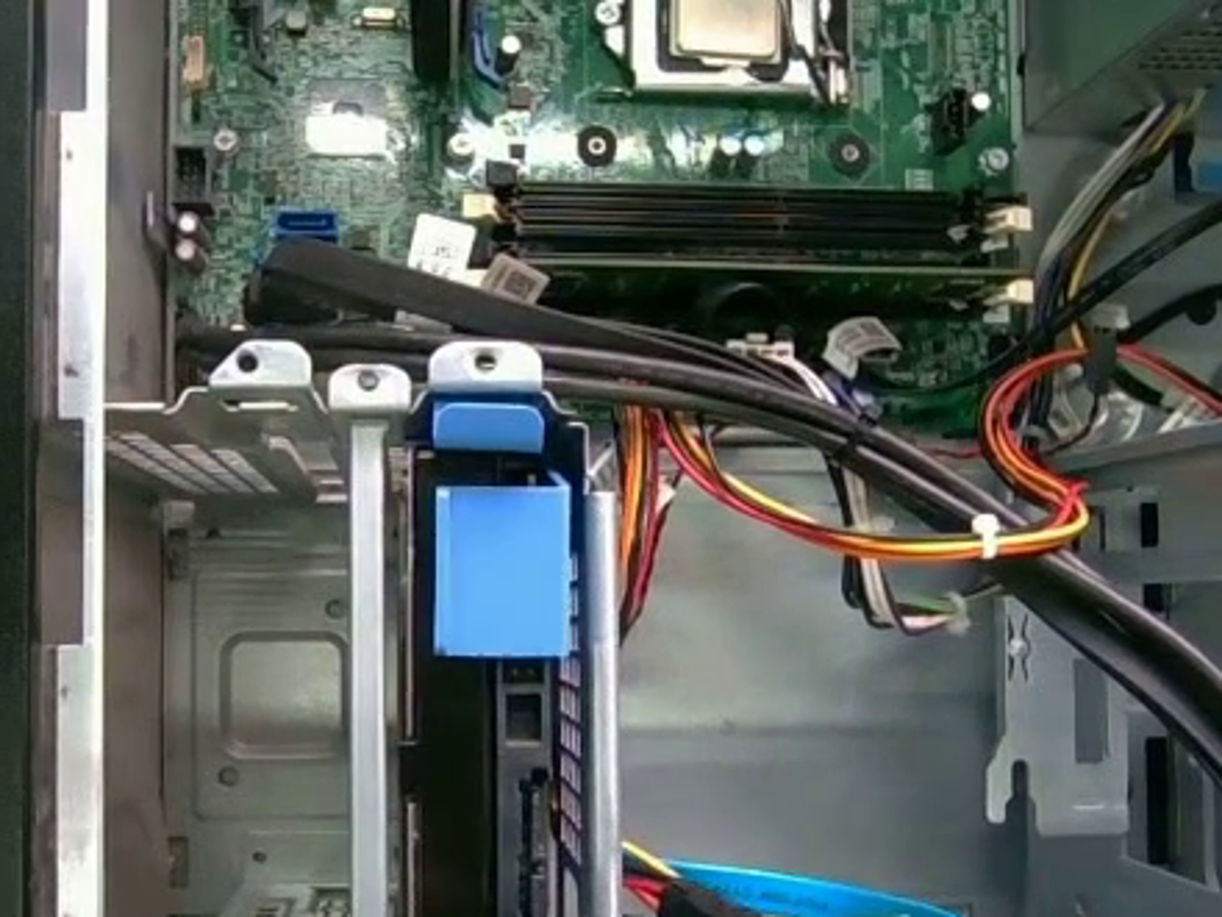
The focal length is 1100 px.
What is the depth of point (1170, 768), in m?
0.32
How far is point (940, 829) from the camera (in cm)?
33.2
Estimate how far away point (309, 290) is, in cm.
25.4
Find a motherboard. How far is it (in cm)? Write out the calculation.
Location: (723, 112)
Endpoints: (173, 161), (1012, 161)
Apparent span = 1012 - 173 = 839 px
Physical span ≈ 24.3 cm
Depth = focal length · physical span / apparent span = 1100 · 24.3 / 839 = 31.9 cm
